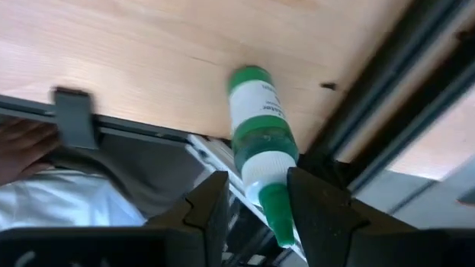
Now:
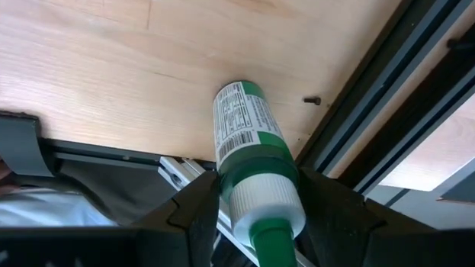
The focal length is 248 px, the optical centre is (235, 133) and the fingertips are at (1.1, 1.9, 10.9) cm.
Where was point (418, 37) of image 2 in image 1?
[427, 27]
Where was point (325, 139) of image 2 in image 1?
[338, 123]
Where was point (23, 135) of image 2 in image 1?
[78, 110]
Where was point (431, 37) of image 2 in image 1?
[438, 28]
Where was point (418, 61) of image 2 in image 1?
[426, 50]
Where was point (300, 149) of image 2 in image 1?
[315, 130]
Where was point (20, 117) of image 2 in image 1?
[78, 93]
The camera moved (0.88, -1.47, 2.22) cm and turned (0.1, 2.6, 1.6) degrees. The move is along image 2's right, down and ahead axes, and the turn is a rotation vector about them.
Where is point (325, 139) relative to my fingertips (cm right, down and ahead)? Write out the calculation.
Match in image 1: (338, 123)
Lens distortion: small, but the parallax is too slight for a reliable depth
Depth by eye ≈ 17.4 cm
Right of the camera = (x − centre x) × depth / focal length = (325 − 235) × 17.4 / 248 = 6.3 cm
Down from the camera = (y − centre y) × depth / focal length = (139 − 133) × 17.4 / 248 = 0.4 cm
From the fingertips = (right, down, depth) − fingertips = (6.3, 0.4, 17.4) − (1.1, 1.9, 10.9) = (5.2, -1.5, 6.5) cm
If I closed now, would that point be between the fingertips? no
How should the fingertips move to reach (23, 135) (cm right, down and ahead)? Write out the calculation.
Match in image 1: (78, 110)
Lens distortion: small
With the camera's turn undone = (78, 110) rotated by (-0.1, -2.6, -1.6) degrees = (61, 114)
Shift in x = 61 − 23 = 38 px
Pixels from centre = 61 − 235 = -174 px
Depth = (focal length × move right − pixels from centre × move ahead) / shift = (248 × 0.88 − (-174) × 2.22) / 38 = (218.24 − (-386.28)) / 38 = 604.52 / 38 = 15.9 cm
Right of the camera ≈ -13.8 cm
Down from the camera ≈ 0.1 cm
From the fingertips = (right, down, depth) − fingertips = (-13.8, 0.1, 15.9) − (1.1, 1.9, 10.9) = (-14.9, -1.8, 5.0) cm
If I closed now, would that point be between the fingertips? no
